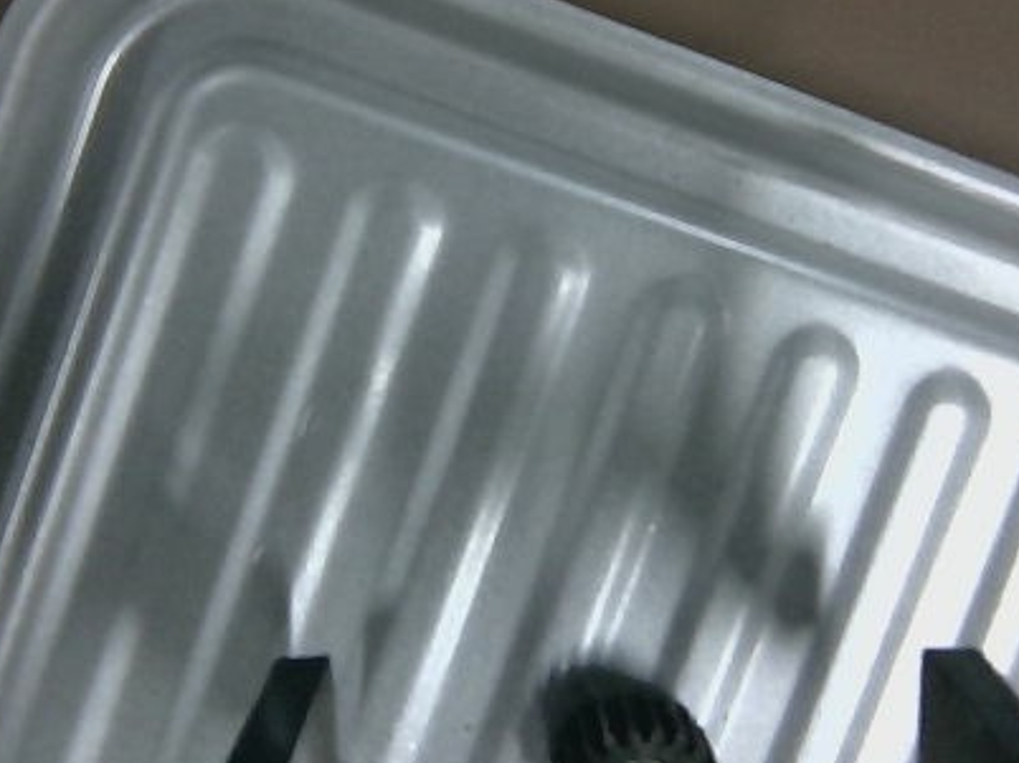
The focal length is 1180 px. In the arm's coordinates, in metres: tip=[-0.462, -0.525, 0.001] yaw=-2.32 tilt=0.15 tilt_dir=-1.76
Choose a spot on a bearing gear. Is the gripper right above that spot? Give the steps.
Bearing gear: pixel (634, 761)
Spot straight below the gripper: (621, 698)
Offset right in the image ~ 0.000 m
Offset up in the image ~ -0.006 m
Image right, in the arm's axes = (cos(yaw), sin(yaw)) = (cos(-2.32), sin(-2.32)) = (-0.681, -0.732)
Image up, in the arm's axes = (-sin(yaw), cos(yaw)) = (0.732, -0.681)
Move = offset right * image right + offset up * image up = 0.000 * (-0.681, -0.732) + (-0.006) * (0.732, -0.681) = (-0.004, 0.004) m
New position = tip + move = (-0.462, -0.525) + (-0.004, 0.004) = (-0.466, -0.521) m
Length of the move = sqrt((-0.004)**2 + 0.004**2) = 0.006 m
Lined up (within 0.02 m)? 0.006 < 0.02, so yes
